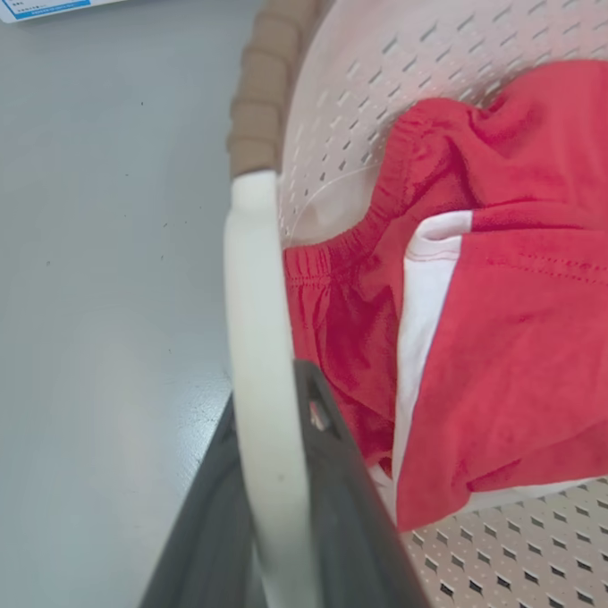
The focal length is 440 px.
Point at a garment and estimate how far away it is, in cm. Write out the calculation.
Position in the image: (594, 184)
Endpoints: (500, 94), (581, 477)
Size in the image = sqrt((581 - 500)**2 + (477 - 94)**2) = 391 px
True size ~ 15.2 cm
Depth = focal length * true size / size in the image = 440 * 15.2 / 391 = 17.1 cm
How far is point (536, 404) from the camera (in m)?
0.152
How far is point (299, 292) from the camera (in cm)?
18.6
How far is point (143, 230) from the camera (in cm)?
22.8
